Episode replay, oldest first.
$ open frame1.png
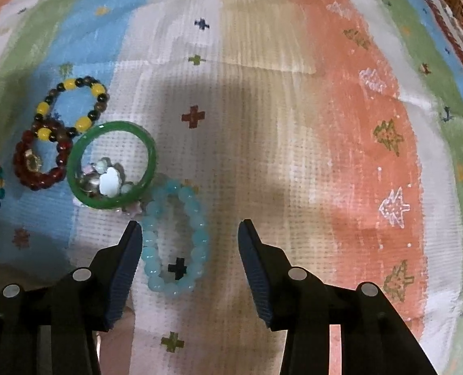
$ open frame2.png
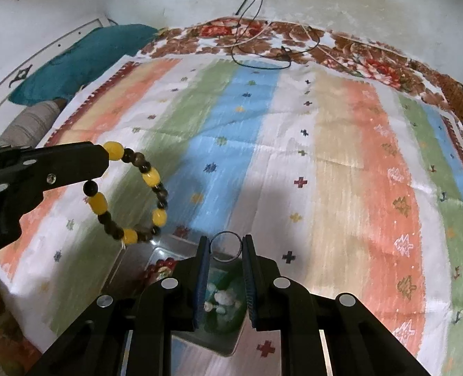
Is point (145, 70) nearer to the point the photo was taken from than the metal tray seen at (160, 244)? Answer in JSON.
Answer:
{"result": false}
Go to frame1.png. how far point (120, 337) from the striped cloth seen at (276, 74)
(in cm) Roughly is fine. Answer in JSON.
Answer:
{"result_cm": 24}
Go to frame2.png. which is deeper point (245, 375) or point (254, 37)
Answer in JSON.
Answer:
{"result": "point (254, 37)"}
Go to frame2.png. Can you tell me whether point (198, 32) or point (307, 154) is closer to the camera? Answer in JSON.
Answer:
{"result": "point (307, 154)"}
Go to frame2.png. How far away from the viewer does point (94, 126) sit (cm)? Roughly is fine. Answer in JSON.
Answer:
{"result_cm": 44}
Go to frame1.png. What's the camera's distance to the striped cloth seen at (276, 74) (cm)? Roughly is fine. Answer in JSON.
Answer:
{"result_cm": 21}
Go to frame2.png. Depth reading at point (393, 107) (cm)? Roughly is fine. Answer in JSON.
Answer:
{"result_cm": 44}
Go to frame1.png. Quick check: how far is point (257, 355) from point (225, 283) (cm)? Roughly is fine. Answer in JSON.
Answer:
{"result_cm": 6}
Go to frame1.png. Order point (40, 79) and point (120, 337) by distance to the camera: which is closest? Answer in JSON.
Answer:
{"result": "point (120, 337)"}
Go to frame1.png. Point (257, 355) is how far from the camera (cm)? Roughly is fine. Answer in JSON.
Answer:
{"result_cm": 15}
